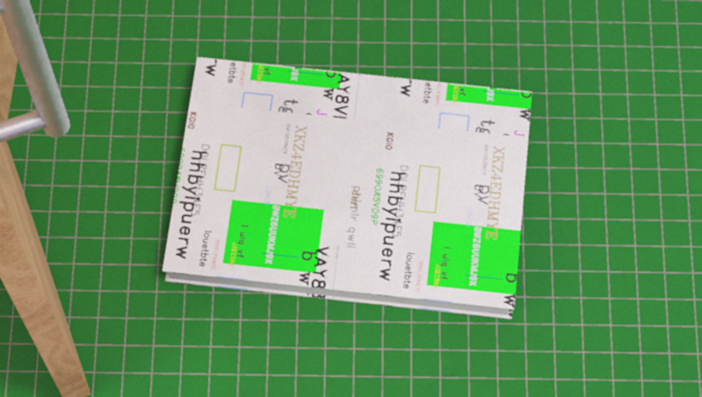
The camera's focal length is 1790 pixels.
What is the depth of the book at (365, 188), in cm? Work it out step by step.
Physical size ≈ 19.0 cm
Edge pixels: (179, 168), (521, 205)
Size in pixels = √((521 − 179)² + (205 − 168)²) = 344 px
Distance from the camera = focal length × physical size / size in pixels = 1790 × 19.0 / 344 = 98.9 cm
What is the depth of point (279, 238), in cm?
97.5
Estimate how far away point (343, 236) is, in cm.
97.6
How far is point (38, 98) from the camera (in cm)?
69.1
